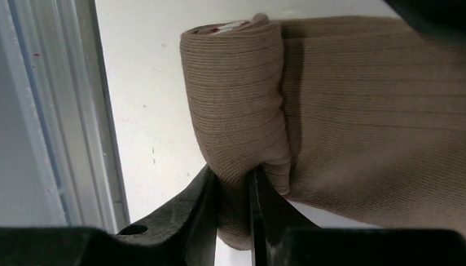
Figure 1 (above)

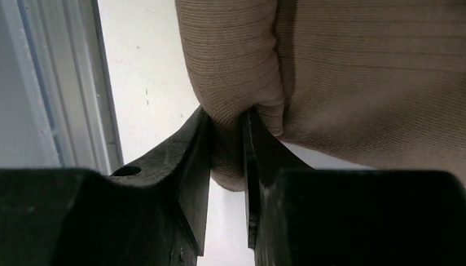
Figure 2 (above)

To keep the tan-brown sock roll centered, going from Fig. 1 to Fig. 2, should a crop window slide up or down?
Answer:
Up
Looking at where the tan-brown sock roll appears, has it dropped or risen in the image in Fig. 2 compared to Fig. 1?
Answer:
Risen
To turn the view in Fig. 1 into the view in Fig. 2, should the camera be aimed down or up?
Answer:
Down
